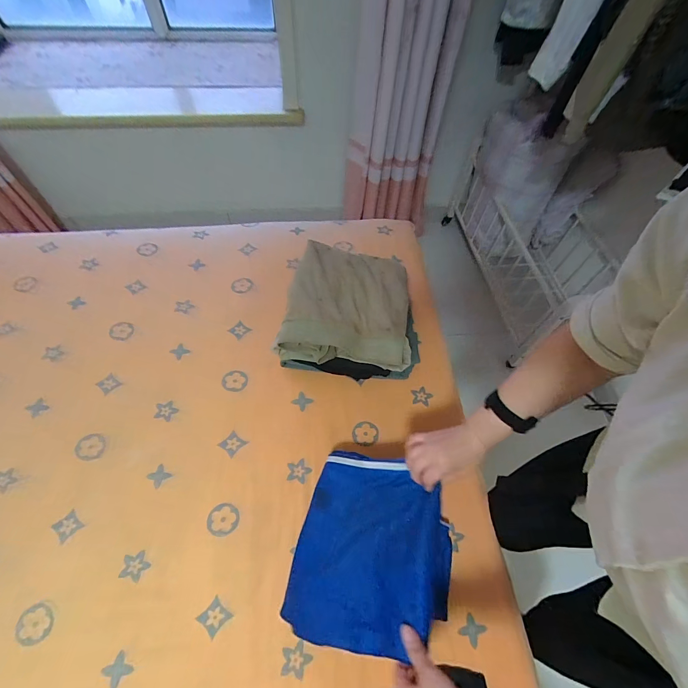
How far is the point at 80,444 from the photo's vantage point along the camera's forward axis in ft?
2.310

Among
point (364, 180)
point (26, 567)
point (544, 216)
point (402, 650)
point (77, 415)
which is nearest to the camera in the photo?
point (402, 650)

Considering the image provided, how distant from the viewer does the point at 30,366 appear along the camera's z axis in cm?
79.2

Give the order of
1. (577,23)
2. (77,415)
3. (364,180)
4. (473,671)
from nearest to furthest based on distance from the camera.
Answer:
(473,671)
(77,415)
(577,23)
(364,180)

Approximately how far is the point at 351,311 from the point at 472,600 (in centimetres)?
58.6

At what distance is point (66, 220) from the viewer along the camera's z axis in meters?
1.577

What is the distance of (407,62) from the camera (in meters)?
0.999

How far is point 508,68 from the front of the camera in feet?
4.146

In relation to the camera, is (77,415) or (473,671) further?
(77,415)

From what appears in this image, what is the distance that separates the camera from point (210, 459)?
2.309ft

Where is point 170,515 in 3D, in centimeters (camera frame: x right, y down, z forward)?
(-33.6, 33.3, 64.7)

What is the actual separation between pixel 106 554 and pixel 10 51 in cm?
224.9

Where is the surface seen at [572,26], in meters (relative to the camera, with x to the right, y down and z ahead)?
(0.602, -0.838, 0.879)

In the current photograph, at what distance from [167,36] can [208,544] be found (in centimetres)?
230.7

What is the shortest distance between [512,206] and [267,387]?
1.197 metres

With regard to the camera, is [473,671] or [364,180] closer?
[473,671]

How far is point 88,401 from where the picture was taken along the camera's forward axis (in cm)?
75.4

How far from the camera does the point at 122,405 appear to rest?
75.1 centimetres

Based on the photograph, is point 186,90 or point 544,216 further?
point 186,90

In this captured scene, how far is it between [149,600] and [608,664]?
746mm

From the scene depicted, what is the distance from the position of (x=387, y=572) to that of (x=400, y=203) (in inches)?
63.70

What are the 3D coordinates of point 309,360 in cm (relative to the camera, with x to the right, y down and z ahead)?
(-7.5, 3.5, 71.7)

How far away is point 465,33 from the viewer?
0.969m
